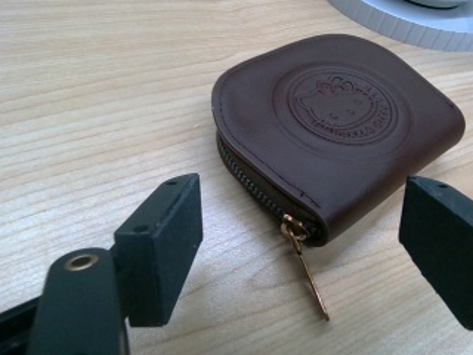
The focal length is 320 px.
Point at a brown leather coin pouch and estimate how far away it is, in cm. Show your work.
Location: (336, 122)
Endpoints: (274, 51), (388, 196)
Size in the image = sqrt((388 - 274)^2 + (196 - 51)^2) = 184 px
Physical size ≈ 8.4 cm
Distance = focal length * physical size / size in the image = 320 * 8.4 / 184 = 14.6 cm
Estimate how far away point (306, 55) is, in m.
0.153
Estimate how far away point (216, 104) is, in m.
0.129
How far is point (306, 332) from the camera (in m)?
0.111
